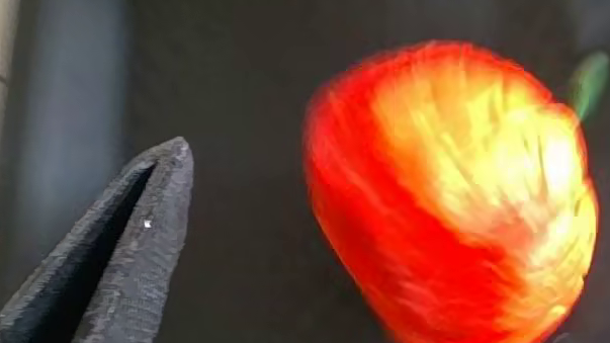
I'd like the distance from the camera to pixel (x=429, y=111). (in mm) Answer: The depth is 145 millimeters.
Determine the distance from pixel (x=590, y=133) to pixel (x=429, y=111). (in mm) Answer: Estimated: 76 millimeters.
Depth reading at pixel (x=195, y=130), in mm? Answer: About 255 millimeters from the camera.
